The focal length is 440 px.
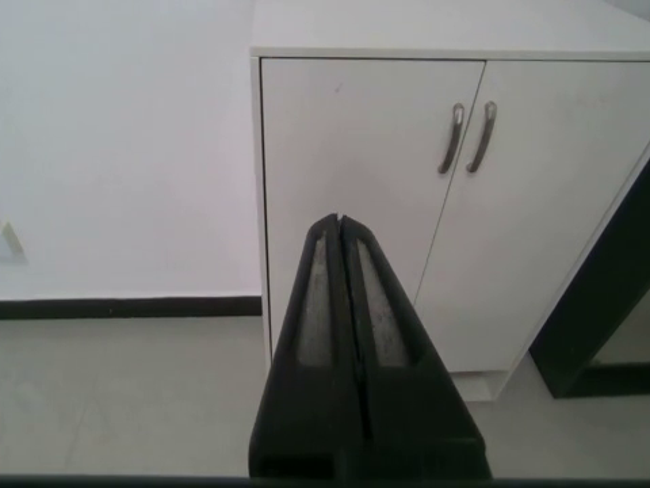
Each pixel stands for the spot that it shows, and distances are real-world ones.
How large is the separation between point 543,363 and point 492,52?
81.5 centimetres

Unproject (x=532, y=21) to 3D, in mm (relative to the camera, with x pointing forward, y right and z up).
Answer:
(550, 252, 270)

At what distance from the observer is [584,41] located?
1.660ft

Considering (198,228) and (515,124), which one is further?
(198,228)

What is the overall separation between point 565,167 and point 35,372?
1105mm

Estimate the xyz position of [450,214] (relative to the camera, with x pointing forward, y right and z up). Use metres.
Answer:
(0.617, 0.171, 0.040)

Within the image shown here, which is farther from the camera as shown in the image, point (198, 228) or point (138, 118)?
point (198, 228)

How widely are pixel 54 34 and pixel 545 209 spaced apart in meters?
0.766

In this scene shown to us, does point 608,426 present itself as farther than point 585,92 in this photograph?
Yes

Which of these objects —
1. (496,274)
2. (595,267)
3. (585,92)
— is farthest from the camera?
(595,267)

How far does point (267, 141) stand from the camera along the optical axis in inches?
19.68

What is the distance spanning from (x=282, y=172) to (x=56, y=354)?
0.815 metres

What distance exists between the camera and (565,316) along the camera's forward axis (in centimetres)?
95.9

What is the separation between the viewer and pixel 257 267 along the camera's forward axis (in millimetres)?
1015

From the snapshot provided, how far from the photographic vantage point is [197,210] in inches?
35.13

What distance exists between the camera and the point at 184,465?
0.858 meters

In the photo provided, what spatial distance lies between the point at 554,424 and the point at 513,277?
1.582 feet

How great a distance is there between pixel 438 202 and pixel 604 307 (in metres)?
0.482

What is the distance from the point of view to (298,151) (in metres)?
0.515

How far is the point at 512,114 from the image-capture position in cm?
52.3

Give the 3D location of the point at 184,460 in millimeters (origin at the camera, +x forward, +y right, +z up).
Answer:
(865, -281, -433)

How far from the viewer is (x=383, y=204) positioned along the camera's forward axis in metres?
0.588

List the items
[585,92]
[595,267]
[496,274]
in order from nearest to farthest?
[585,92] < [496,274] < [595,267]
